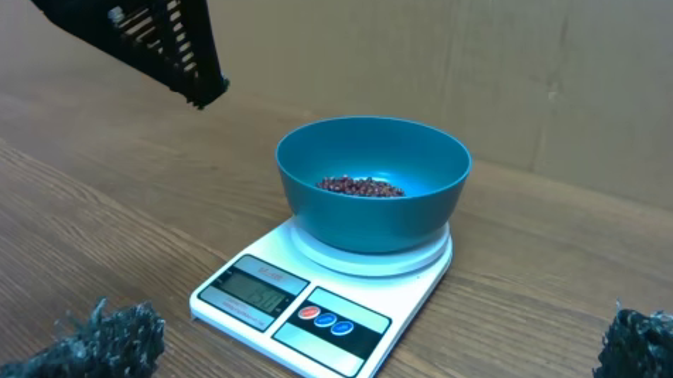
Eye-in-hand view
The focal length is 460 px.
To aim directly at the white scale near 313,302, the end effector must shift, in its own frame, down.
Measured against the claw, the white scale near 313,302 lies left.
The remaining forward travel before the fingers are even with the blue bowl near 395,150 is 36.5 centimetres.
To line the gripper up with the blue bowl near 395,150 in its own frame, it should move 0.6 centimetres right and 11.3 centimetres down.
